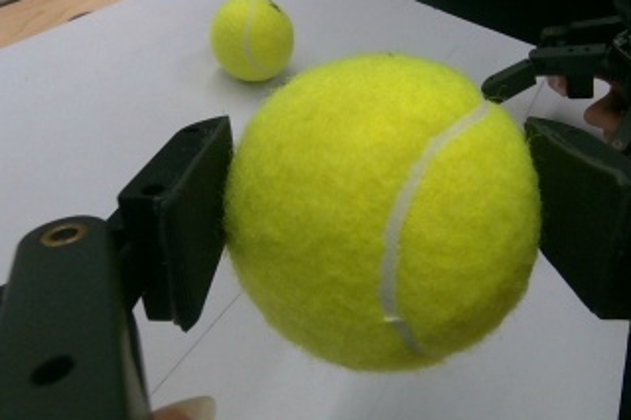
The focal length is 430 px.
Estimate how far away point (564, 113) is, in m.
0.390
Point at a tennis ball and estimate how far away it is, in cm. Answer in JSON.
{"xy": [381, 200], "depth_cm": 6.0}
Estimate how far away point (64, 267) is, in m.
0.062
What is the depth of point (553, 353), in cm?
23.7
